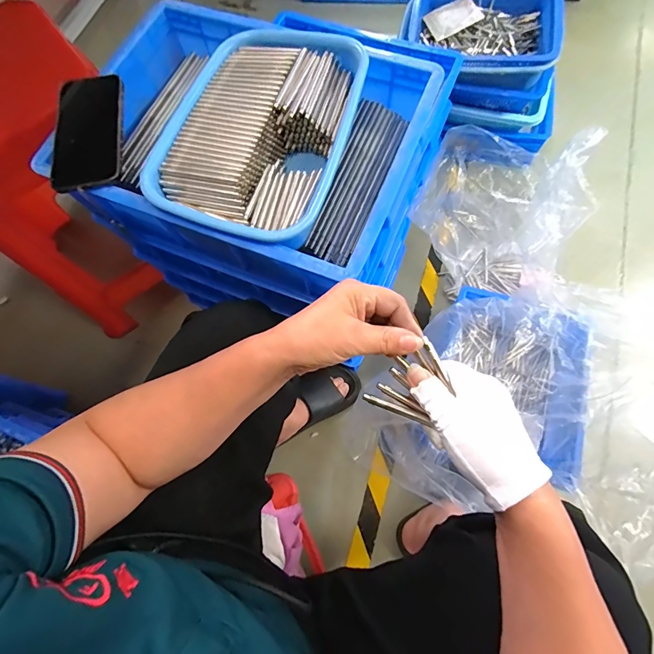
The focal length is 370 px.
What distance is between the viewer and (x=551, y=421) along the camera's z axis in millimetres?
593

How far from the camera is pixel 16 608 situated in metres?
0.18

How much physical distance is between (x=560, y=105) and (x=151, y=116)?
3.540ft

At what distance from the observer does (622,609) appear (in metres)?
0.33

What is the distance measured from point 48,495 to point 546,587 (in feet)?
1.09

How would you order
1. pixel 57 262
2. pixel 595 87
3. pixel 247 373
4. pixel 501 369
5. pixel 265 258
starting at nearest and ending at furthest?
pixel 247 373
pixel 265 258
pixel 501 369
pixel 57 262
pixel 595 87

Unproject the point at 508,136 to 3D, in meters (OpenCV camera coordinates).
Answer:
(0.450, -0.471, 0.901)

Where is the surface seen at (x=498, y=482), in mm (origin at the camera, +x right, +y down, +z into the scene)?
(118, 107, 257)

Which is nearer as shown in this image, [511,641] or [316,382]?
[511,641]

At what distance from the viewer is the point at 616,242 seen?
0.89m

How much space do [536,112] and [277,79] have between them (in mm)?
700

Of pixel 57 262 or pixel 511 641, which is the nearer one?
pixel 511 641

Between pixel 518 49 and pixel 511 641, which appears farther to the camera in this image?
pixel 518 49

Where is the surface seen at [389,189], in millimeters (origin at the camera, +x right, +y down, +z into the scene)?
(68, -149, 398)

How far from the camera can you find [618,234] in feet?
2.92

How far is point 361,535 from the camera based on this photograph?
29.23 inches

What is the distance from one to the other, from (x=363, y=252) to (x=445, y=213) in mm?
597

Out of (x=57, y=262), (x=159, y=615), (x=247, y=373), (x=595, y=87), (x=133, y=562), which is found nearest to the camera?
(x=159, y=615)

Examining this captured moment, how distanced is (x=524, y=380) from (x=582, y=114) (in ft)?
2.79

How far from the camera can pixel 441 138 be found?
863 mm

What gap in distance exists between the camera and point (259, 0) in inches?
53.05

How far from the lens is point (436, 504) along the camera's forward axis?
68.1 centimetres

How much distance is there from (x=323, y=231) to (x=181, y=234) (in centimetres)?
18.8
